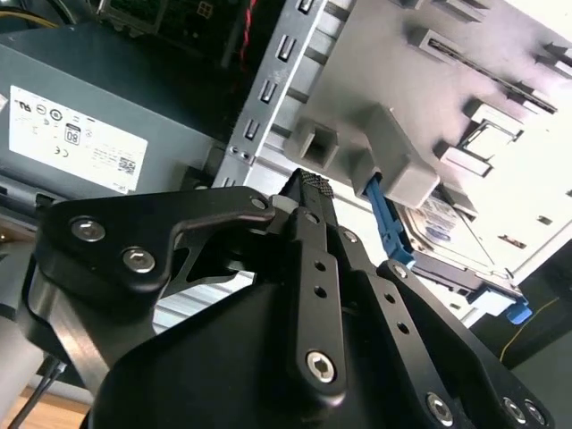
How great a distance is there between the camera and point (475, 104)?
329 mm

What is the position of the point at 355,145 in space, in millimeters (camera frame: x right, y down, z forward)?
(73, -69, 363)

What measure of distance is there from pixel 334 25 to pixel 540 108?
198 mm

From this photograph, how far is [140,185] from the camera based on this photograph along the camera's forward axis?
224 mm

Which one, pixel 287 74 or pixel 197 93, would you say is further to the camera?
pixel 197 93

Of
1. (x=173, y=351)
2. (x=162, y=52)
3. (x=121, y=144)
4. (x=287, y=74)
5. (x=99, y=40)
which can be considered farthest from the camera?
(x=162, y=52)

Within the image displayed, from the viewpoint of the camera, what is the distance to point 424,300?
104 mm

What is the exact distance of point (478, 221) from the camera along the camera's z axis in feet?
1.362

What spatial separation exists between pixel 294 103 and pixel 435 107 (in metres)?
0.136

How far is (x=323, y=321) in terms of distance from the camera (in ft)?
0.246

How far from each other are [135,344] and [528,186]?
0.442 meters

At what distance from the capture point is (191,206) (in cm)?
9.6

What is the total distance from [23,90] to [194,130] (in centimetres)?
9.6

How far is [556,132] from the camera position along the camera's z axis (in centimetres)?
35.6

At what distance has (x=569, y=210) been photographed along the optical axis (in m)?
0.401

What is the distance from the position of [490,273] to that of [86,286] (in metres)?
0.280

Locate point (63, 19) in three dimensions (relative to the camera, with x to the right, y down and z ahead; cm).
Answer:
(-18.4, -16.1, 29.2)

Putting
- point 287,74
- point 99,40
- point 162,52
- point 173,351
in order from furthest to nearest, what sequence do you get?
1. point 162,52
2. point 99,40
3. point 287,74
4. point 173,351

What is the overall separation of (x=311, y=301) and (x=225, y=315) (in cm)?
1.9

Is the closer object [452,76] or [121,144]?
[121,144]

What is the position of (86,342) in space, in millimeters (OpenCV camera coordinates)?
(-36, 24, 64)

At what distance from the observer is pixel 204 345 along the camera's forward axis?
0.213 feet

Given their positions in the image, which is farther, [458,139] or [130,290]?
[458,139]
